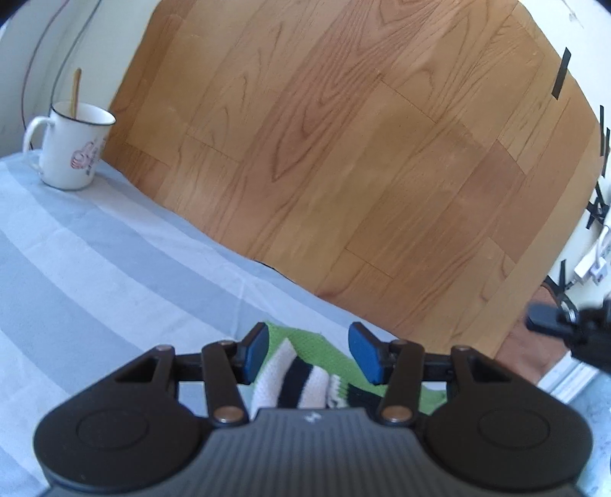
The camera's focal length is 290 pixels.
(1) Who's closer to the camera, point (306, 351) or point (301, 87)?
Solution: point (306, 351)
(2) depth of point (326, 384)
(Unit: millimetres)
Solution: 218
(3) Assess if point (164, 391) is at a larger distance from the camera than point (99, 138). True or false?
Solution: False.
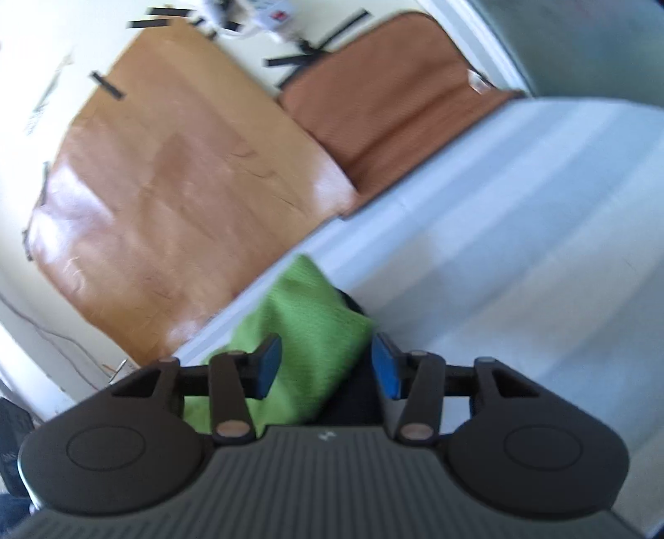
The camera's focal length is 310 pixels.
(4) Who's closer to the camera, point (196, 488) or point (425, 396)?
Solution: point (196, 488)
(5) depth of point (315, 184)
(Unit: millimetres)
Solution: 498
(6) Assess if point (202, 199) is at a larger distance from the camera than point (164, 371). True or false?
Solution: True.
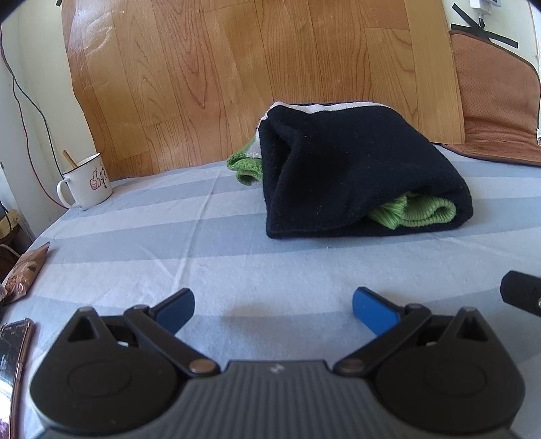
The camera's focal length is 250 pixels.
(7) Who's closer to the camera, point (238, 128) or point (190, 360)?
Solution: point (190, 360)
(8) depth of point (76, 228)
(Unit: millimetres)
Solution: 318
(9) Assess if point (125, 101) is at a larger distance from the camera than point (352, 409). True or false?
Solution: True.
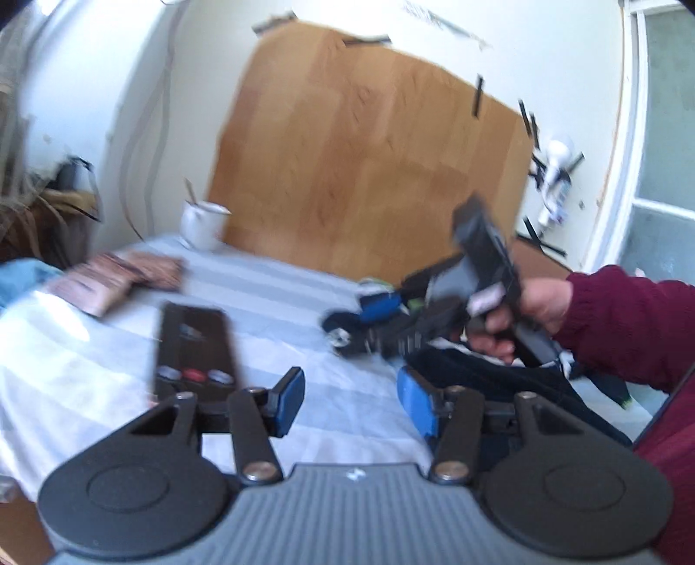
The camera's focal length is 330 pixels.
(10) Who's closer to the camera, point (180, 514) or point (627, 216)?
Solution: point (180, 514)
(11) depth of point (284, 279)
(Unit: millimetres)
Solution: 512
(12) Assess if point (557, 219) is at a larger distance from the camera than point (299, 199). True or false?
Solution: True.
